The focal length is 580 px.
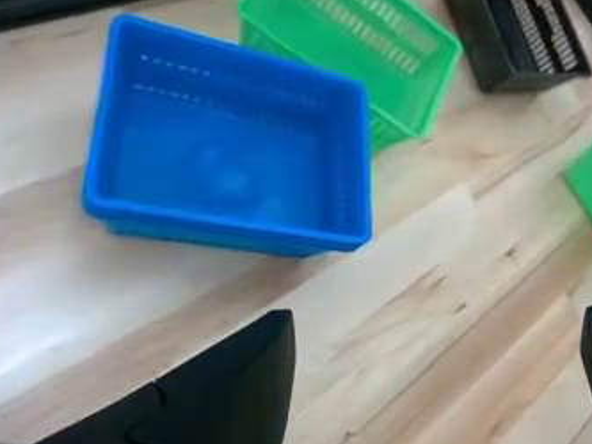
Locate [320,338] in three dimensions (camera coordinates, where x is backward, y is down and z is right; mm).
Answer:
(-385, 78, 18)

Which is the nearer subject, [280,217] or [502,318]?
[280,217]

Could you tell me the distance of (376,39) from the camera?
469mm

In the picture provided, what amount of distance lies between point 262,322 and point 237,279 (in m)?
0.280

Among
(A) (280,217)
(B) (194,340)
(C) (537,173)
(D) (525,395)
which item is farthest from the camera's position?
(C) (537,173)

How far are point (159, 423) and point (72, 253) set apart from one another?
0.304 metres

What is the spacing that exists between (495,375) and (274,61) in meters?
0.279

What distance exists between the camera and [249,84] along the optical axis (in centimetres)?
37.3

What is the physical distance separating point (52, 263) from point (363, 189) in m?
0.180

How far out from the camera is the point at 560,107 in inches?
22.59

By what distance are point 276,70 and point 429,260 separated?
0.186 meters

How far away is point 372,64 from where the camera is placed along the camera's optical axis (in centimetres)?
48.4

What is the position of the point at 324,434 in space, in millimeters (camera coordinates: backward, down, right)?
(-362, 134, 19)

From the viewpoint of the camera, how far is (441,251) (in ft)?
1.469

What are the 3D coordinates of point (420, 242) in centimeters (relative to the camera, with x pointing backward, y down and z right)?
(-44.3, 1.6, 9.8)

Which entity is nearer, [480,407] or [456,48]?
[480,407]

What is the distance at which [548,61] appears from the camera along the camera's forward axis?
559mm

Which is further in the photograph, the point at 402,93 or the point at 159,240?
the point at 402,93

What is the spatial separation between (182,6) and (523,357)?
0.375 meters

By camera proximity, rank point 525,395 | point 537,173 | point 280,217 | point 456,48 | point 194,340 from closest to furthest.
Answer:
1. point 194,340
2. point 280,217
3. point 525,395
4. point 456,48
5. point 537,173

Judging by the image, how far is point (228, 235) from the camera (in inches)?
13.07

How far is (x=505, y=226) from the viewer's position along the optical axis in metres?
0.483

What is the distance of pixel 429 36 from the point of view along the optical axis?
0.463m
